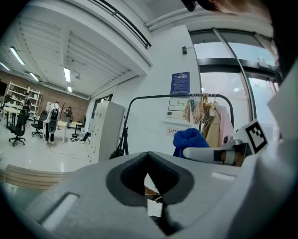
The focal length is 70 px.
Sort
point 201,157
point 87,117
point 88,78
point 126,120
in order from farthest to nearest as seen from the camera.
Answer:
point 87,117, point 88,78, point 126,120, point 201,157

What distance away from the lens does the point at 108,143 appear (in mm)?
1433

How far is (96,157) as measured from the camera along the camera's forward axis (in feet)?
4.371

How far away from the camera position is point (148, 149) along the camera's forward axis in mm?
1150

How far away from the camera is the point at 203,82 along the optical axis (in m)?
0.997

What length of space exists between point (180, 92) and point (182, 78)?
0.276 metres

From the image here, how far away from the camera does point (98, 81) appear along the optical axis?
8.141 feet

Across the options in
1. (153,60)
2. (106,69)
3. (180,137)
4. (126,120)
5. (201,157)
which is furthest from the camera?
(106,69)

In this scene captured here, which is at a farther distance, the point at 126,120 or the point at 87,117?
the point at 87,117

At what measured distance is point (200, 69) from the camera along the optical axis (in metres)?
1.050

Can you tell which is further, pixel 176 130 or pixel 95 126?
pixel 95 126

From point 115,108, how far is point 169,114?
3.764ft

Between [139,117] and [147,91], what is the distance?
544mm

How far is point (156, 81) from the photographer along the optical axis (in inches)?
51.46

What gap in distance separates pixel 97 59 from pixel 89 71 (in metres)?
0.835

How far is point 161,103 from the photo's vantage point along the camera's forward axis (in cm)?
115.9

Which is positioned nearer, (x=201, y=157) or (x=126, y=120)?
(x=201, y=157)

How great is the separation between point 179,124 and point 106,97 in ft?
12.180

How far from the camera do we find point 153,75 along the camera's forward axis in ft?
4.570

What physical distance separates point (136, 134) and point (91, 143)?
1.408 meters

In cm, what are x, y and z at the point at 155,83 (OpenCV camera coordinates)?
(13.2, -69.9, 131.0)

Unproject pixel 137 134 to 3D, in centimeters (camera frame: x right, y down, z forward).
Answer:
(-21.5, 28.0, 133.0)

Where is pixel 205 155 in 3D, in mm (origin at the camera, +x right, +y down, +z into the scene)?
(106, 69, 109)
